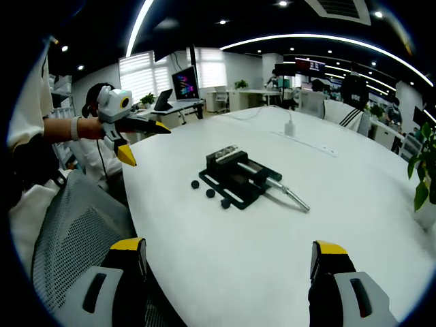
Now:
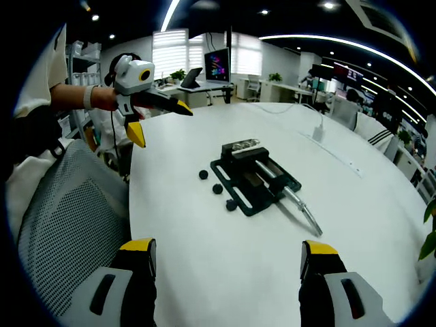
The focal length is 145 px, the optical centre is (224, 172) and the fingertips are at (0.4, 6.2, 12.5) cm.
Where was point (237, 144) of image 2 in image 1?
[219, 152]
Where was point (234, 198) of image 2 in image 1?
[226, 197]
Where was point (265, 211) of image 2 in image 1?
[255, 202]
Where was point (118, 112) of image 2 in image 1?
[107, 138]
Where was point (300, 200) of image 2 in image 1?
[282, 185]
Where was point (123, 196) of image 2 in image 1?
[126, 218]
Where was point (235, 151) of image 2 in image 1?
[218, 158]
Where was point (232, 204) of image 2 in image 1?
[226, 202]
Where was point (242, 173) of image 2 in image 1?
[228, 175]
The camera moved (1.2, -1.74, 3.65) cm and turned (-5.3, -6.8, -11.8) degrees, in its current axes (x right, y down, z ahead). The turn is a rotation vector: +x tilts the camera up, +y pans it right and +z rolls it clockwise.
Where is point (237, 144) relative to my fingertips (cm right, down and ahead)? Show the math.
Match in image 1: (219, 152)
Lens distortion: small
Corrected for the turn = (219, 152) rotated by (5.3, 6.8, 11.8) degrees = (242, 139)
Shift in x = 242 - 237 = 5 px, too small to triangulate
Depth by eye ~ 30.5 cm
Right of the camera ~ 2.7 cm
Down from the camera ~ -6.1 cm
Offset = (right, down, depth) - fingertips = (2.7, -6.1, 30.5) - (0.4, 6.2, 12.5) = (2.3, -12.3, 18.0) cm
Between the fingers? no
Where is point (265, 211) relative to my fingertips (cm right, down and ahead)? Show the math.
Match in image 1: (255, 202)
Lens distortion: too large to triangulate
Depth by eye ~ 22.4 cm
Right of the camera ~ 6.6 cm
Down from the camera ~ 6.3 cm
Offset = (right, down, depth) - fingertips = (6.6, 6.3, 22.4) - (0.4, 6.2, 12.5) = (6.2, 0.1, 9.9) cm
Between the fingers? no
